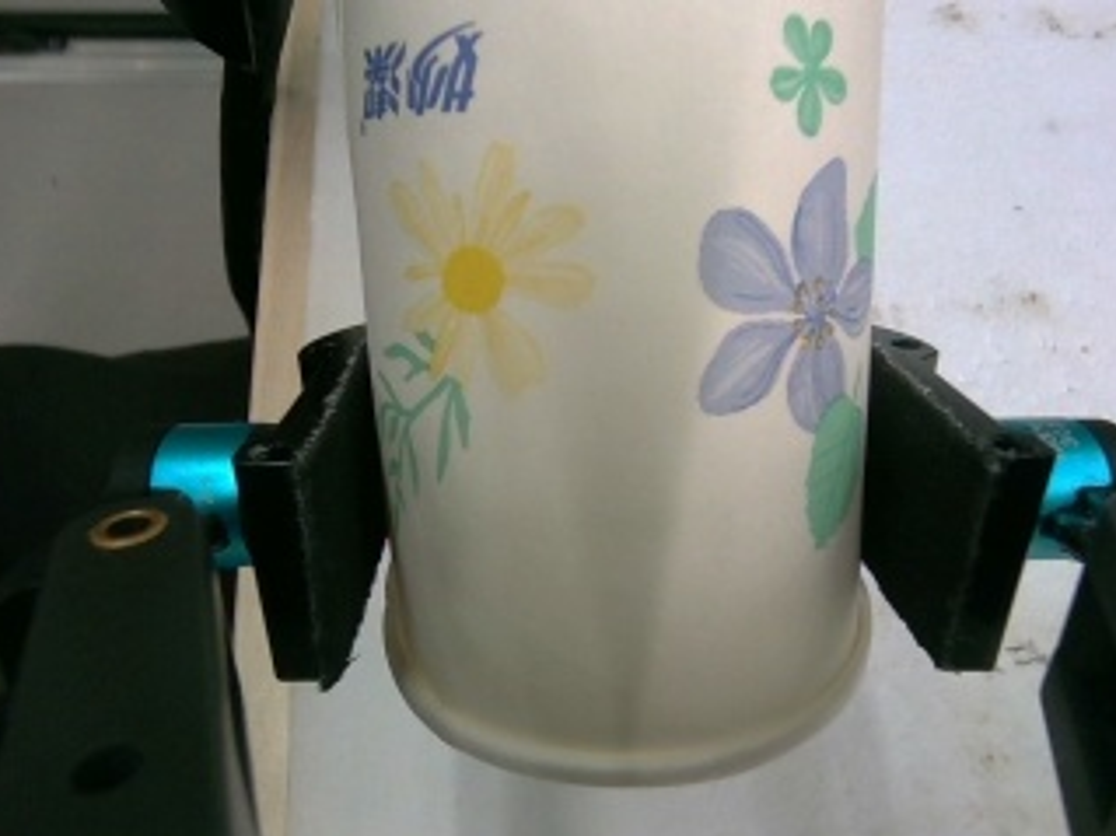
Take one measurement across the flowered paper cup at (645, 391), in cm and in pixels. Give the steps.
Actual span ≈ 5.5 cm
Edge pixels: (376, 391), (865, 391)
Apparent span = 865 − 376 = 489 px
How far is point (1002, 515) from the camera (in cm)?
7.6
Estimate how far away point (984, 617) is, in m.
0.081
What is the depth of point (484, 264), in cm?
7.5
